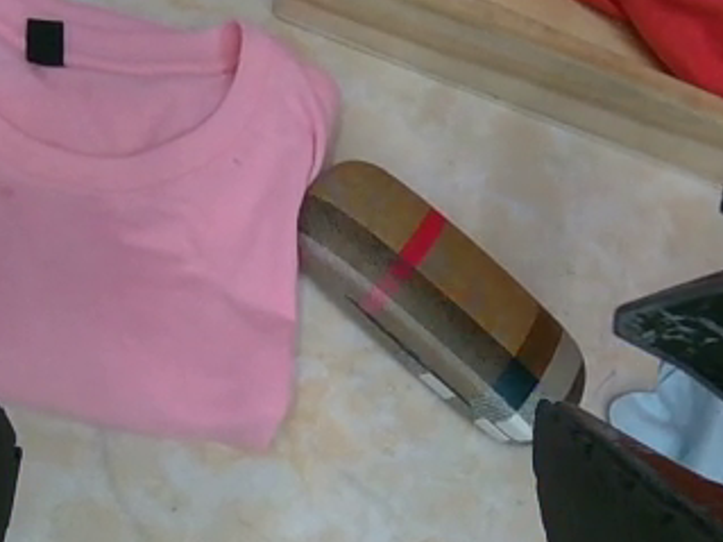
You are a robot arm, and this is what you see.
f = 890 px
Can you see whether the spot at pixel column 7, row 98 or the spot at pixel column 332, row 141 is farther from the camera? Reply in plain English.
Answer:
The spot at pixel column 332, row 141, it's more distant.
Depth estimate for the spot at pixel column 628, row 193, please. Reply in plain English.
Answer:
I'd say 504 mm.
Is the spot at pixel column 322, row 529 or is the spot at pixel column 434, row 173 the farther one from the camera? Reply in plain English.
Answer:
The spot at pixel column 434, row 173 sits farther back.
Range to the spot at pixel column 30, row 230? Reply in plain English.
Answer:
The camera is 346 mm from the spot at pixel column 30, row 230.
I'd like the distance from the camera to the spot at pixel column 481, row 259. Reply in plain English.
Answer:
The depth is 412 mm.
